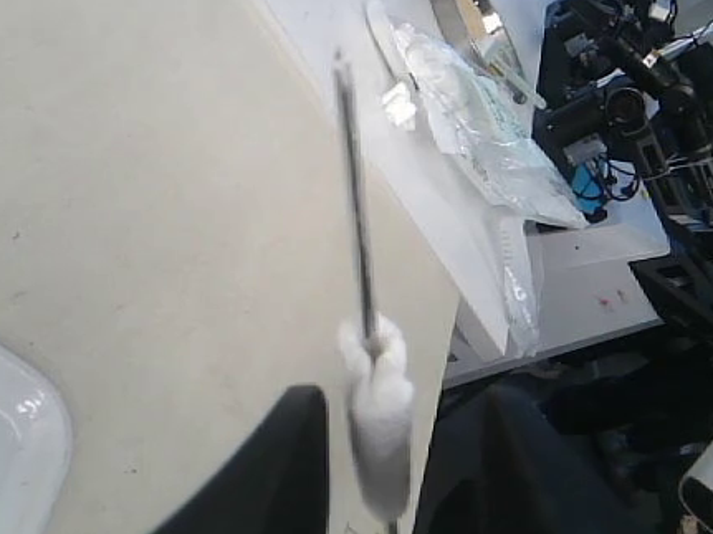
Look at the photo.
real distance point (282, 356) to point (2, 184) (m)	0.188
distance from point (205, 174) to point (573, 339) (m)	1.240
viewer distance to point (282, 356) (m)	0.497
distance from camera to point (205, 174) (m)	0.507
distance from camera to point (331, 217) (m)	0.615
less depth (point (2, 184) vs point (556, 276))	point (2, 184)
